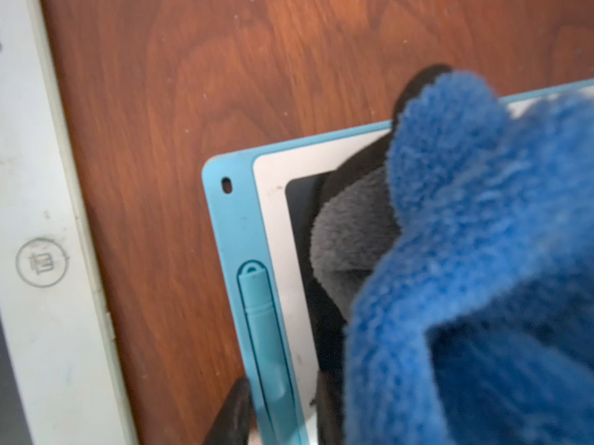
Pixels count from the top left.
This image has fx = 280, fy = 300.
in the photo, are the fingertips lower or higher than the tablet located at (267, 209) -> lower
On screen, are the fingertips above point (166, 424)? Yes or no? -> yes
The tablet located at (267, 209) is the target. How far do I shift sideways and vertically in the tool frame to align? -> left: 0.6 centimeters, then up: 5.0 centimeters
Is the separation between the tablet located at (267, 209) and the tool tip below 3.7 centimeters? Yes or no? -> no
